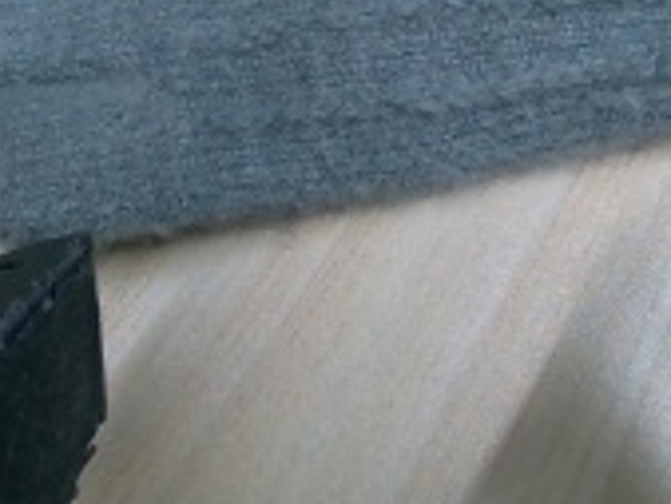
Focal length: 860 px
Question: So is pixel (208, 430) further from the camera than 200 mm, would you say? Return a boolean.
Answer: False

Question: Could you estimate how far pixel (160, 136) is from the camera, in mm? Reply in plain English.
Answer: The picture puts pixel (160, 136) at a depth of 122 mm.

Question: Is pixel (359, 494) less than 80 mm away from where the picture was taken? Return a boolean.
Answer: False

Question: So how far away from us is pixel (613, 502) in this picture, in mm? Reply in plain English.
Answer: Pixel (613, 502) sits 111 mm from the camera.

